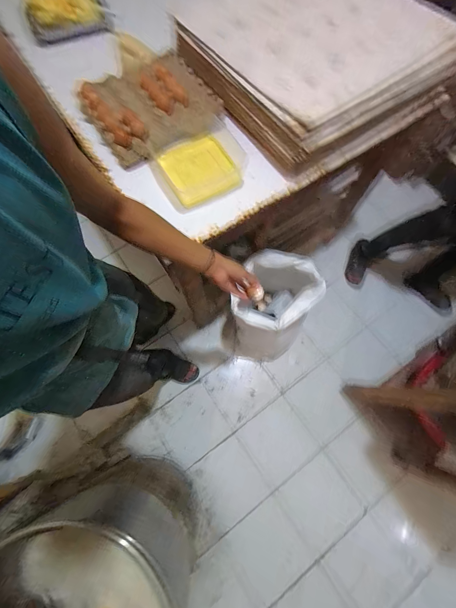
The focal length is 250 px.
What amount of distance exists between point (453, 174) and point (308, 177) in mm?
1396

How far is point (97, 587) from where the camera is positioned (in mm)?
602

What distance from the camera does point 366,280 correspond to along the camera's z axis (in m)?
1.367

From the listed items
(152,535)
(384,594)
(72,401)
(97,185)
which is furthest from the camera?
(384,594)

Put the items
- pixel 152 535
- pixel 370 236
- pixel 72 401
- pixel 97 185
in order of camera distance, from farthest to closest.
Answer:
pixel 370 236 > pixel 152 535 > pixel 72 401 > pixel 97 185

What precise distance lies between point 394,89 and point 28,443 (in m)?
1.816

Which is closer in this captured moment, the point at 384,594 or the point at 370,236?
the point at 384,594

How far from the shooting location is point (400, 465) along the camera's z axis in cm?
103.4

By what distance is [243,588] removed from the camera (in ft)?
3.342

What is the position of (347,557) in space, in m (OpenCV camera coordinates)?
(0.525, 1.118, 1.092)

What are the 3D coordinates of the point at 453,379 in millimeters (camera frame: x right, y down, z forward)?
(662, 222, 727)

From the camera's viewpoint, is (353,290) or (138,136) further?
(353,290)

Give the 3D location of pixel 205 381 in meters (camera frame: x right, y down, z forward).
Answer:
(-0.116, 0.391, 1.257)

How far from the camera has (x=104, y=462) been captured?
1.101m

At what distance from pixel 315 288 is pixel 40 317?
0.873 metres

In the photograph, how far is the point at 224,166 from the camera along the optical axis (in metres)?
0.656

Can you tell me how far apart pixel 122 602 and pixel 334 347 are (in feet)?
3.971

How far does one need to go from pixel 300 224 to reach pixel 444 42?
2.162 feet

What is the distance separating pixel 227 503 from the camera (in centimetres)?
106.5

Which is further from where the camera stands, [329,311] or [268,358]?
[329,311]

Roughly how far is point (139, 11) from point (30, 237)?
1948 mm

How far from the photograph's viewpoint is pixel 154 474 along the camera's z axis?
1.088 metres

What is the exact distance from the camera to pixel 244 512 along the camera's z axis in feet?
3.521
